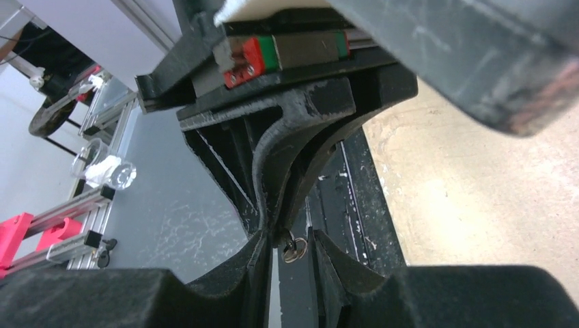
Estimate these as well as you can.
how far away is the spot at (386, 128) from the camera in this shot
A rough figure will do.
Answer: approx. 402 millimetres
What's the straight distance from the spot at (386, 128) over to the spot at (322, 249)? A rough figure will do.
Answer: approx. 335 millimetres
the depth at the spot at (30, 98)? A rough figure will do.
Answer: approx. 2305 millimetres
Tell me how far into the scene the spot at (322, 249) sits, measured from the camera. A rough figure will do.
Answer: approx. 98 millimetres
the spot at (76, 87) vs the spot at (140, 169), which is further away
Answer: the spot at (76, 87)
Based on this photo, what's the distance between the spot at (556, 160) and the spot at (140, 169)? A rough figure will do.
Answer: approx. 697 millimetres
